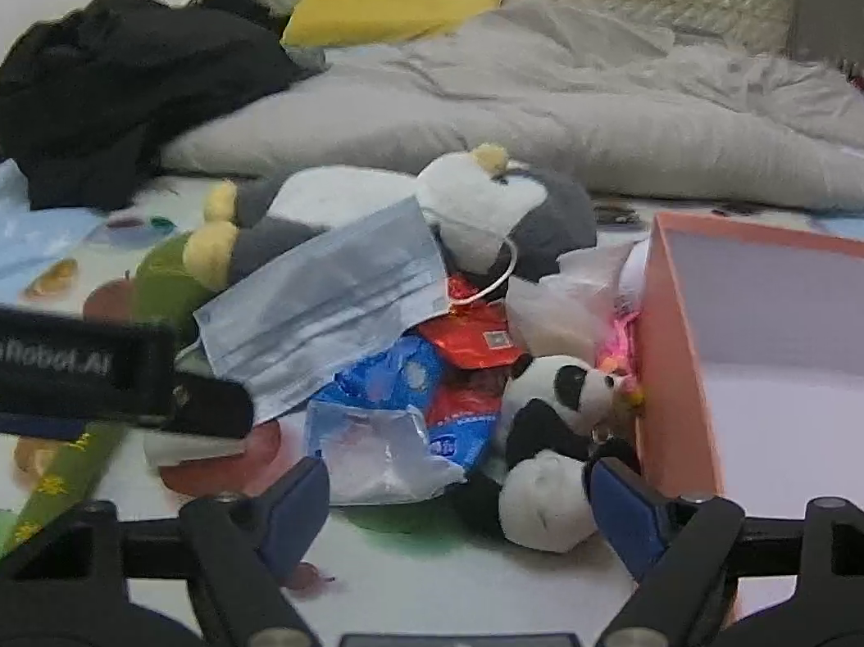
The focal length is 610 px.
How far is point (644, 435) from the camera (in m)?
0.335
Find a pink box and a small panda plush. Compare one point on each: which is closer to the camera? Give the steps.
Pink box: at (807, 366), depth ≈ 43.1 cm
Small panda plush: at (529, 495), depth ≈ 29.0 cm
Compare the depths: 29.0 < 43.1
Answer: small panda plush
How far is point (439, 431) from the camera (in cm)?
32.8
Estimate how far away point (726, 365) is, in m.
0.442
